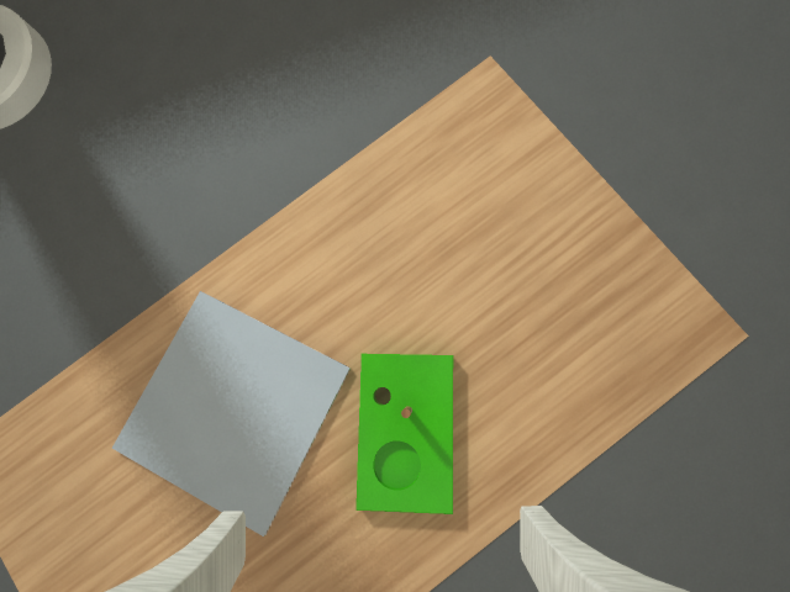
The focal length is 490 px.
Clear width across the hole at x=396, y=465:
1.1 in
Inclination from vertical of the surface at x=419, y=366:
90°
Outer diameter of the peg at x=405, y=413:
0.2 in
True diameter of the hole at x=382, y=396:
0.4 in
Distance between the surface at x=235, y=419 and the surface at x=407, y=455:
4.2 in
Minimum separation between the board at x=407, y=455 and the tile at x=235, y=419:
0.3 in
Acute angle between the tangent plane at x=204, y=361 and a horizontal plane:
0°
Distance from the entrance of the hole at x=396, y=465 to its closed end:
0.2 in
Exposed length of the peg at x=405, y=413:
1.1 in
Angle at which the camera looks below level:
79°
